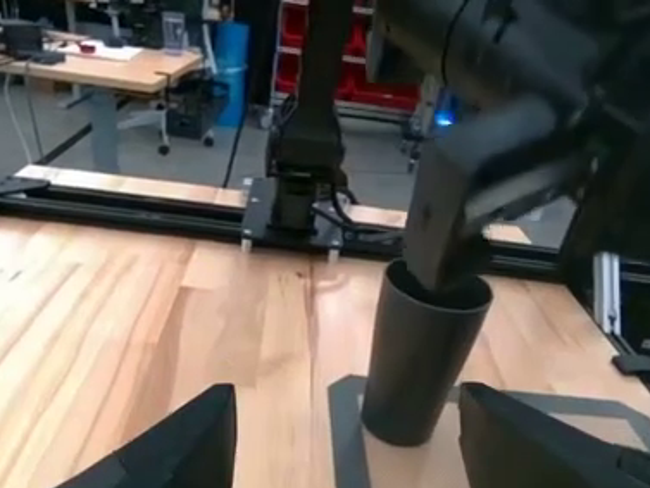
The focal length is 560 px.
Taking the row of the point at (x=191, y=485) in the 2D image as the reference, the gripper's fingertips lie above it.
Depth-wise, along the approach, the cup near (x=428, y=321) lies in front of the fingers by 24.7 centimeters.
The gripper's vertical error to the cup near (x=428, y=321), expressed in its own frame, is 7.4 centimeters down.
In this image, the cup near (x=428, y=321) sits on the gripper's right.
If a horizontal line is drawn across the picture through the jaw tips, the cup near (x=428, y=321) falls above it.
